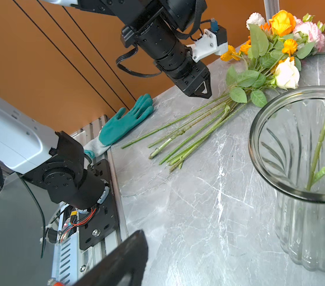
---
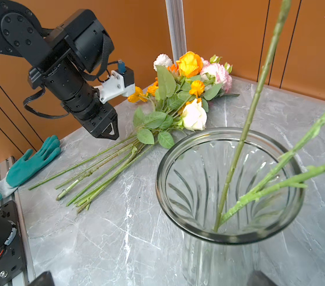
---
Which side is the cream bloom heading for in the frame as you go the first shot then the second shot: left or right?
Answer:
left
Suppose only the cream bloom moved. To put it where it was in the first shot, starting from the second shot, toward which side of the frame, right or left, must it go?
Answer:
right
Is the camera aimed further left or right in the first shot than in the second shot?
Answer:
left
